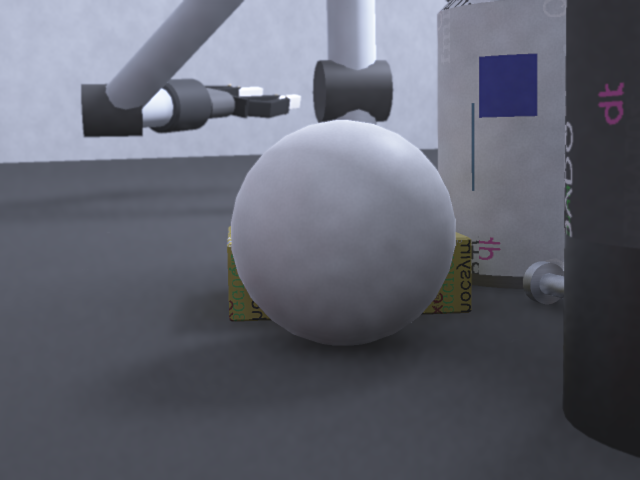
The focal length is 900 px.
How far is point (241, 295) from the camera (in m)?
0.308
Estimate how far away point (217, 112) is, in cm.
104.4
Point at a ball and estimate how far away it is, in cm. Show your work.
Location: (343, 232)
Edge pixels: (343, 120), (343, 345)
Size in the image = 345 - 120 = 225 px
Physical size ≈ 6.4 cm
Depth = focal length × physical size / size in the image = 900 × 6.4 / 225 = 25.6 cm
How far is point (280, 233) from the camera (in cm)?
24.2
